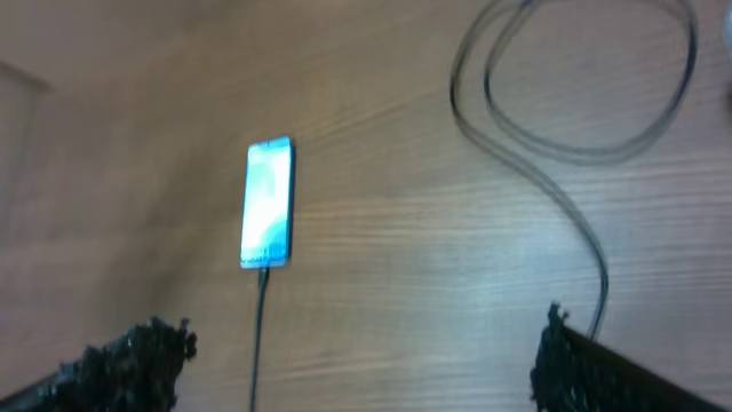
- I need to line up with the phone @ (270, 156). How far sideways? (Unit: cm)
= left: 12.6
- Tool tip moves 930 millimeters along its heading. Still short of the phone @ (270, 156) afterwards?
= Nope
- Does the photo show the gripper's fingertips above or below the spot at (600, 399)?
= Above
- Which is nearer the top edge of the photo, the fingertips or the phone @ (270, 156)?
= The phone @ (270, 156)
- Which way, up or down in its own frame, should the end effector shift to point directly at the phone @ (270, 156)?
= down
